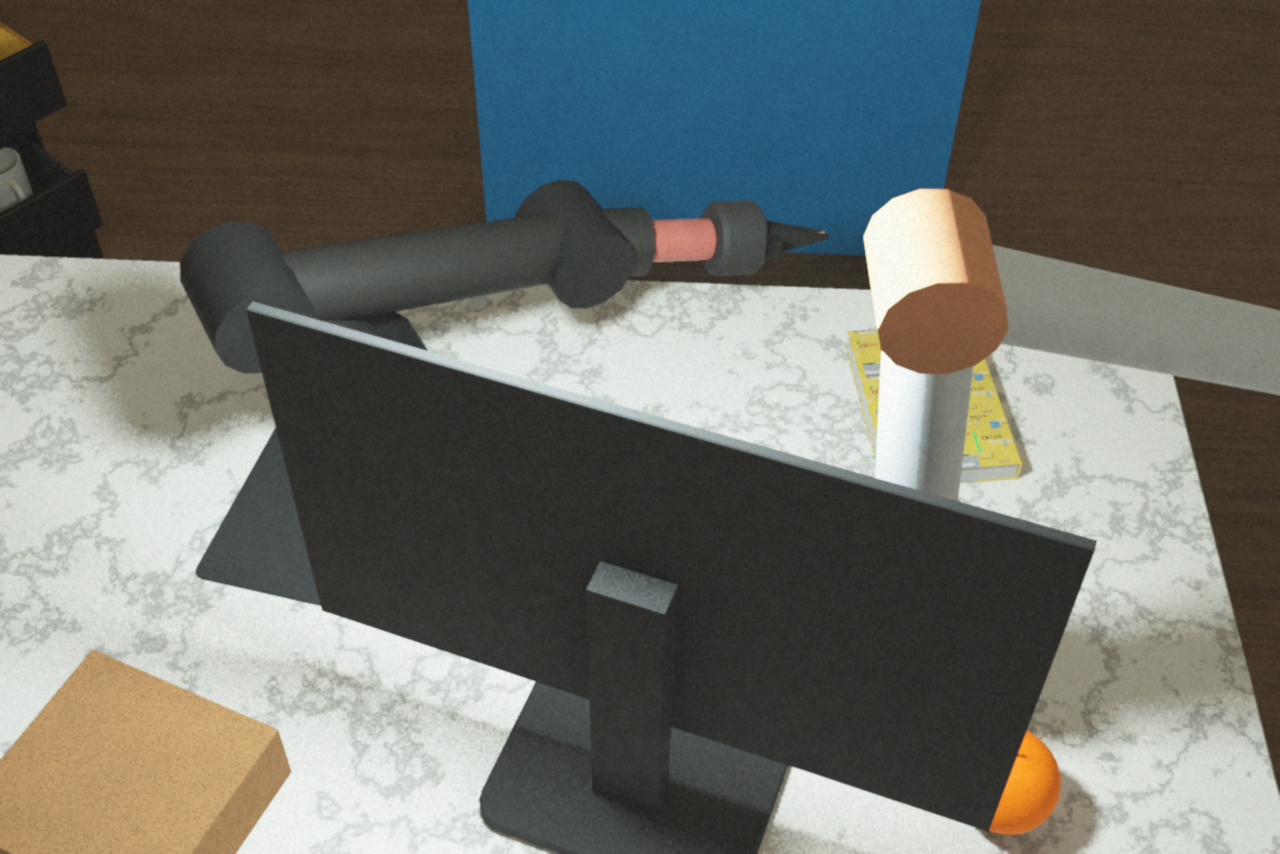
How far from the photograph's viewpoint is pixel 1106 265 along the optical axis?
2.652 m

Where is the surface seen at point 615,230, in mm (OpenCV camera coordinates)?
(-23, -181, 1407)

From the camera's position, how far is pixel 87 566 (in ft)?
4.478

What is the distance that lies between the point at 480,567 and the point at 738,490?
0.246 meters

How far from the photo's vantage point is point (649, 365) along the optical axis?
1.538 meters

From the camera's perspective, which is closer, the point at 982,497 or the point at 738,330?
the point at 982,497

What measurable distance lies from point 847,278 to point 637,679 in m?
1.657

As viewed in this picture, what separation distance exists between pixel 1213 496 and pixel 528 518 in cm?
159.4

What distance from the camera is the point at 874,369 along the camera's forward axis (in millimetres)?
1505

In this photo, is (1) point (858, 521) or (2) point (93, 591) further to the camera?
(2) point (93, 591)

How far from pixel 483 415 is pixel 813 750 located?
35.6cm

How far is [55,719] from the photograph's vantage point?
1184mm

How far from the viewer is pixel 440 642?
46.52 inches

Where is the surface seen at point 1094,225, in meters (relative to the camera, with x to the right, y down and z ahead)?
(0.809, -0.359, 2.723)

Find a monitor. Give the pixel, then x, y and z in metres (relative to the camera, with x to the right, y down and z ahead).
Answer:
[681, 593], at (0.028, 0.111, 1.018)

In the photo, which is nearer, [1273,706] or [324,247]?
[324,247]

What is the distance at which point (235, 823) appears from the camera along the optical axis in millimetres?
1163

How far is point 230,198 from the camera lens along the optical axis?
275.2 centimetres
